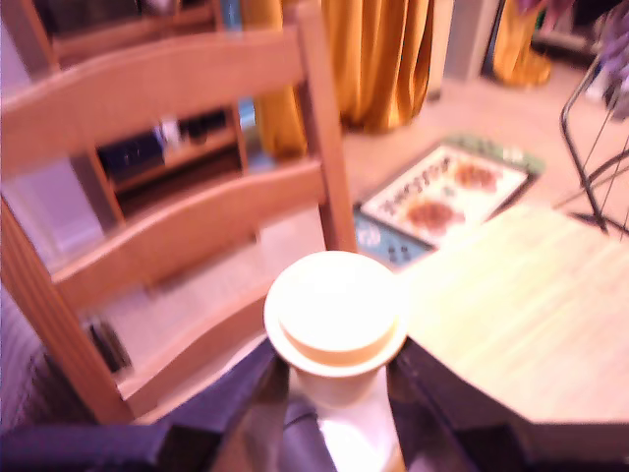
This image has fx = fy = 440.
Depth-wise, which is further back, the patterned rug @ 442,196 or the capsule @ 336,317?
Answer: The farther one is the patterned rug.
Tell me whether the point at 325,124 is closer to the camera than the point at 429,76.
Answer: yes
what's the real distance the point at 494,207 to the capsule @ 336,317
In feet, please.
Answer: Somewhere around 5.1 feet.
Along the viewing direction, how far away is the point at 575,50? In feet, please.
Answer: Estimated at 7.4 feet.
